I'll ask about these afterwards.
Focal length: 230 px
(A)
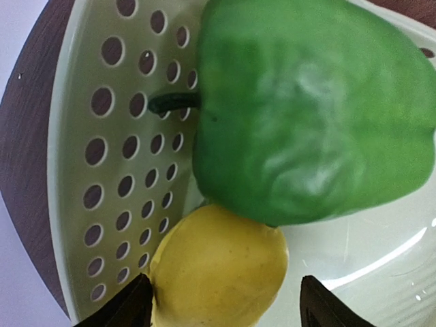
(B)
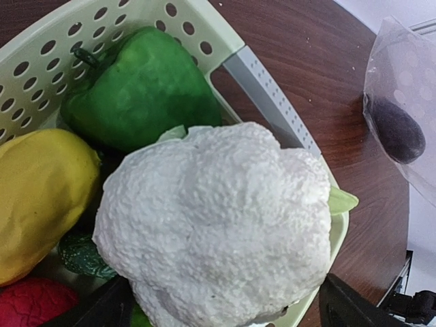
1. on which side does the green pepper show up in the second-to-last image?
right
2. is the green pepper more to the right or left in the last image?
left
